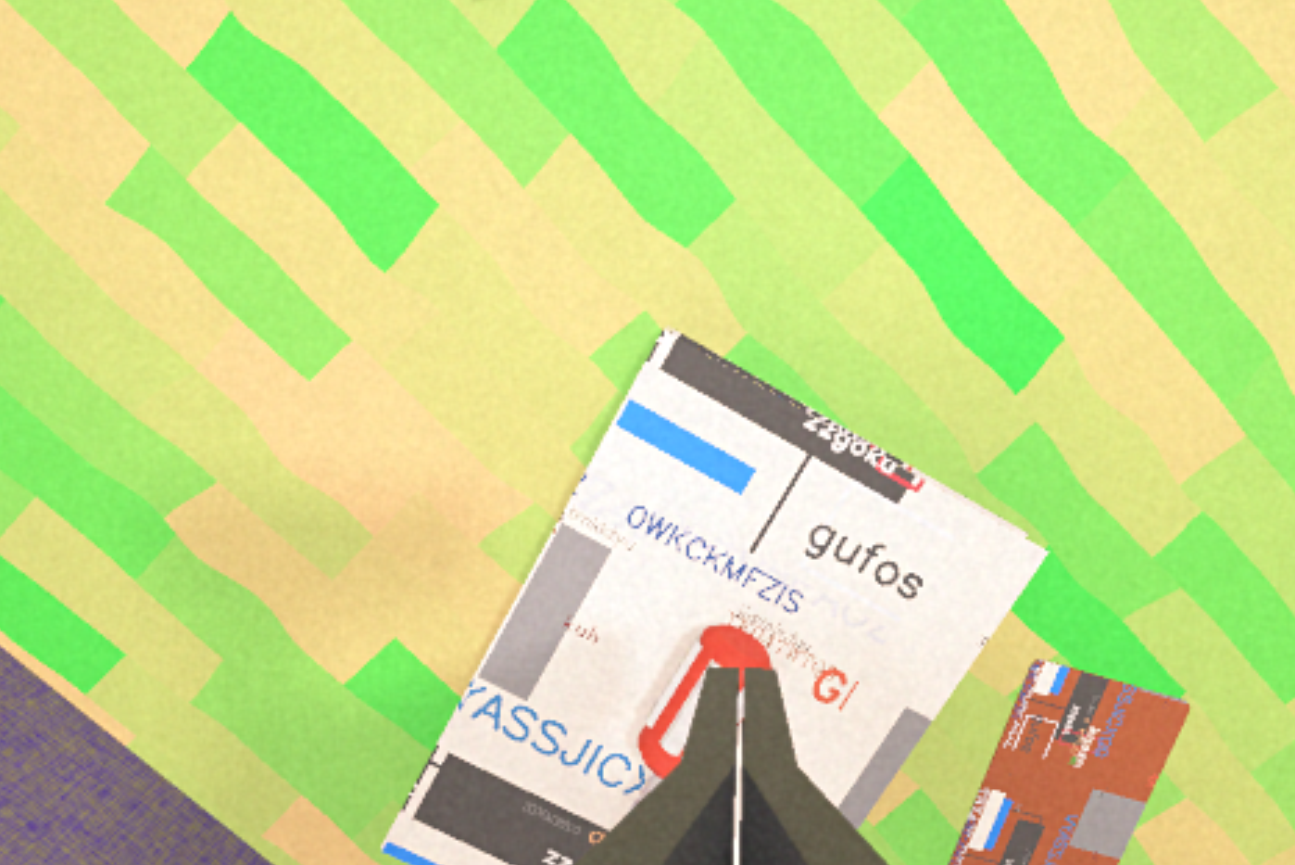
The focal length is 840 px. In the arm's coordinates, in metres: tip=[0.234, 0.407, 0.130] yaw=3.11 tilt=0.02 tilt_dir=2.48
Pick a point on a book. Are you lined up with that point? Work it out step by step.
Book: pixel (679, 563)
Spot straight below the gripper: (738, 543)
Error right in the picture ~ -0.017 m
Error up in the picture ~ -0.007 m
Picture right, in the arm's axes = (cos(yaw), sin(yaw)) = (cos(3.11), sin(3.11)) = (-1.000, 0.032)
Picture up, in the arm's axes = (-sin(yaw), cos(yaw)) = (-0.032, -1.000)
Move = error right * picture right + error up * picture up = -0.017 * (-1.000, 0.032) + (-0.007) * (-0.032, -1.000) = (0.017, 0.006) m
Target = tip + move = (0.234, 0.407) + (0.017, 0.006) = (0.251, 0.413) m
Distance to move = sqrt(0.017**2 + 0.006**2) = 0.018 m
Lined up (within 0.02 m)? 0.018 < 0.02, so yes
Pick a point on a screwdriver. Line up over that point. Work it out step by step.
Screwdriver: pixel (682, 696)
Spot straight below the gripper: (738, 543)
Error right in the picture ~ -0.014 m
Error up in the picture ~ -0.037 m
Picture right, in the arm's axes = (cos(yaw), sin(yaw)) = (cos(3.11), sin(3.11)) = (-1.000, 0.032)
Picture up, in the arm's axes = (-sin(yaw), cos(yaw)) = (-0.032, -1.000)
Move = error right * picture right + error up * picture up = -0.014 * (-1.000, 0.032) + (-0.037) * (-0.032, -1.000) = (0.015, 0.037) m
Target = tip + move = (0.234, 0.407) + (0.015, 0.037) = (0.249, 0.444) m
Distance to move = sqrt(0.015**2 + 0.037**2) = 0.040 m
Lined up already (within 0.02 m)? 0.040 >= 0.02, so no
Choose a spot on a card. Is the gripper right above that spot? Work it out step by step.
Card: pixel (1065, 791)
Spot straight below the gripper: (738, 543)
Error right in the picture ~ 0.109 m
Error up in the picture ~ -0.088 m
Picture right, in the arm's axes = (cos(yaw), sin(yaw)) = (cos(3.11), sin(3.11)) = (-1.000, 0.032)
Picture up, in the arm's axes = (-sin(yaw), cos(yaw)) = (-0.032, -1.000)
Move = error right * picture right + error up * picture up = 0.109 * (-1.000, 0.032) + (-0.088) * (-0.032, -1.000) = (-0.106, 0.091) m
Target = tip + move = (0.234, 0.407) + (-0.106, 0.091) = (0.128, 0.498) m
Distance to move = sqrt((-0.106)**2 + 0.091**2) = 0.140 m
Lined up (within 0.02 m)? 0.140 >= 0.02, so no
